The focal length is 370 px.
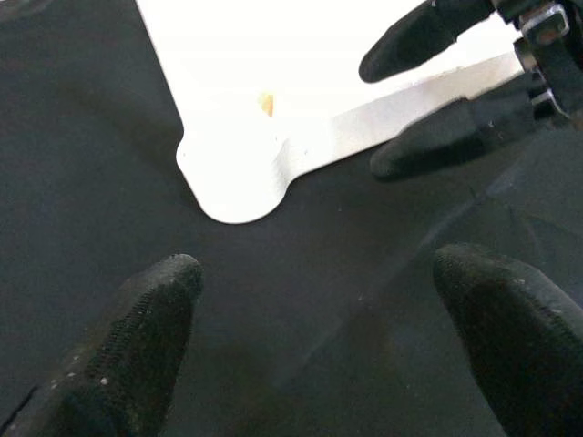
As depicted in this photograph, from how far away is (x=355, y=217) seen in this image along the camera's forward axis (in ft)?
0.72

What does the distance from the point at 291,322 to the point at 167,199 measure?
0.376 ft

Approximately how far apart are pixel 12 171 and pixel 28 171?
1.3cm

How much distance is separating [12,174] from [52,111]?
7.4 cm

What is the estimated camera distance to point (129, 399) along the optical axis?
0.205 feet

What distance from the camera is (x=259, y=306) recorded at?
0.19 m

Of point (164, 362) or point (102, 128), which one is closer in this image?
point (164, 362)

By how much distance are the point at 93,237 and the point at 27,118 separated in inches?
6.33

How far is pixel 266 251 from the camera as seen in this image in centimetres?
21.0

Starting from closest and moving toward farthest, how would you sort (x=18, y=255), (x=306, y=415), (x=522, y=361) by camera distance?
(x=522, y=361), (x=306, y=415), (x=18, y=255)

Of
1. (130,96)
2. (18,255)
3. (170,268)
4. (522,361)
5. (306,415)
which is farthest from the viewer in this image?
(130,96)

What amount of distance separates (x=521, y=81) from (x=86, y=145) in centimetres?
27.9

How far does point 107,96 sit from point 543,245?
33.9 centimetres

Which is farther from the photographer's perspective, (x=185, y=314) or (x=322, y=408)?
(x=322, y=408)

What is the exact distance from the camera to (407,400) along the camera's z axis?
159 mm

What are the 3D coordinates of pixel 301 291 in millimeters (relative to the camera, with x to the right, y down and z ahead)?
(4, 39, 194)

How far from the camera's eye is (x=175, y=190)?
9.50 inches

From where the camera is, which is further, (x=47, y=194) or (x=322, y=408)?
(x=47, y=194)

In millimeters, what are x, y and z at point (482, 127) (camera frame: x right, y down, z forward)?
(65, -31, 128)

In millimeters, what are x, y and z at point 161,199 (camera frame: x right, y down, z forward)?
(-85, -11, 237)

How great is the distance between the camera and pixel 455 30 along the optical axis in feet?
0.58

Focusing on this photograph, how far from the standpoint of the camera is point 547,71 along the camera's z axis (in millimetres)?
125

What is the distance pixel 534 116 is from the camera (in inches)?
5.04
